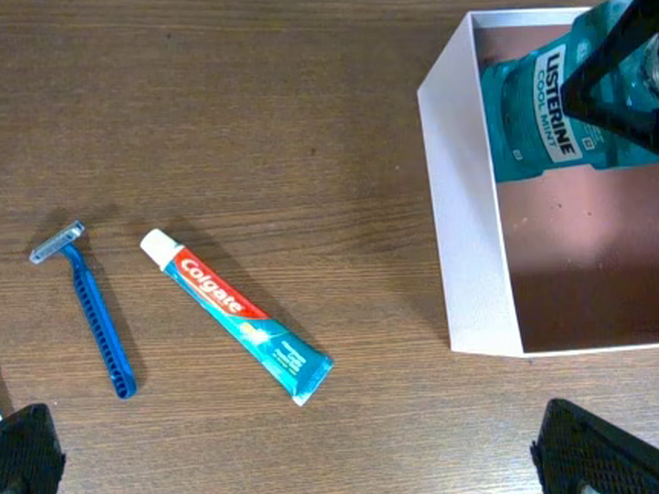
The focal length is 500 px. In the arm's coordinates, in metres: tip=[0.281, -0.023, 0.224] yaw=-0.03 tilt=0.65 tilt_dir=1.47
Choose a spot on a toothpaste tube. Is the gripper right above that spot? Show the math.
Toothpaste tube: pixel (289, 358)
Spot straight below the gripper: (278, 373)
Error right in the image ≈ 0.007 m
Error up in the image ≈ 0.009 m
Image right, in the arm's axes = (cos(yaw), sin(yaw)) = (cos(-0.03), sin(-0.03)) = (1.000, -0.030)
Image up, in the arm's axes = (-sin(yaw), cos(yaw)) = (0.030, 1.000)
Move = error right × image right + error up × image up = 0.007 × (1.000, -0.030) + 0.009 × (0.030, 1.000) = (0.007, 0.009) m
New position = tip + move = (0.281, -0.023) + (0.007, 0.009) = (0.288, -0.014) m
Length of the move = √(0.007² + 0.009²) = 0.011 m
Lined up (within 0.02 m)? 0.011 < 0.02, so yes
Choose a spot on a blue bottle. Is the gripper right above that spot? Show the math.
Blue bottle: pixel (543, 139)
Spot straight below the gripper: (278, 373)
Error right in the image ≈ 0.135 m
Error up in the image ≈ 0.125 m
Image right, in the arm's axes = (cos(yaw), sin(yaw)) = (cos(-0.03), sin(-0.03)) = (1.000, -0.030)
Image up, in the arm's axes = (-sin(yaw), cos(yaw)) = (0.030, 1.000)
Move = error right × image right + error up × image up = 0.135 × (1.000, -0.030) + 0.125 × (0.030, 1.000) = (0.139, 0.121) m
New position = tip + move = (0.281, -0.023) + (0.139, 0.121) = (0.420, 0.098) m
Length of the move = √(0.139² + 0.121²) = 0.184 m
Lined up (within 0.02 m)? 0.184 ≥ 0.02, so no
